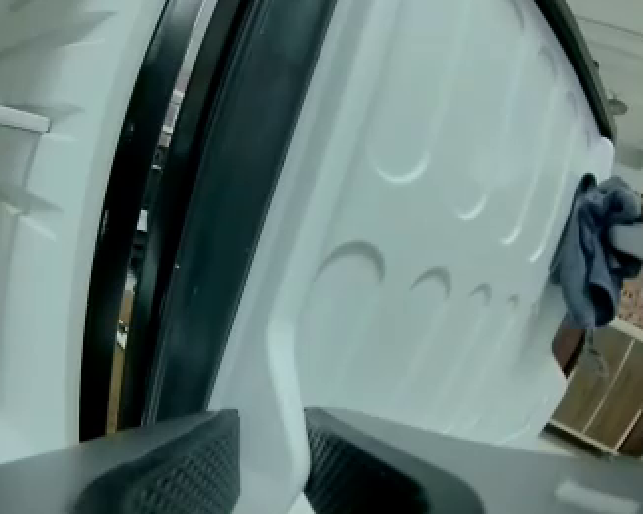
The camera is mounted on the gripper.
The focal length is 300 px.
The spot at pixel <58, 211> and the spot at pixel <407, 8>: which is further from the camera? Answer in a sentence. Seen from the camera, of the spot at pixel <58, 211> and the spot at pixel <407, 8> the further one is the spot at pixel <407, 8>.
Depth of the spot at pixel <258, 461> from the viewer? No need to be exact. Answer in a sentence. The range from the camera to the spot at pixel <258, 461> is 10 cm.
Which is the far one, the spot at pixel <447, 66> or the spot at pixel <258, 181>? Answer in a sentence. From the camera's viewpoint, the farther of the spot at pixel <447, 66> and the spot at pixel <258, 181> is the spot at pixel <447, 66>.
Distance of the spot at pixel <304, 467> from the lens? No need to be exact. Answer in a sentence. The range from the camera to the spot at pixel <304, 467> is 9 cm.
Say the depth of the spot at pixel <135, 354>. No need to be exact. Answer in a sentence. From the viewpoint of this photo, the spot at pixel <135, 354> is 10 cm away.
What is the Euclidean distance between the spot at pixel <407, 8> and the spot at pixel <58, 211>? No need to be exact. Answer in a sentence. As the crow flies, the spot at pixel <407, 8> to the spot at pixel <58, 211> is 17 cm.
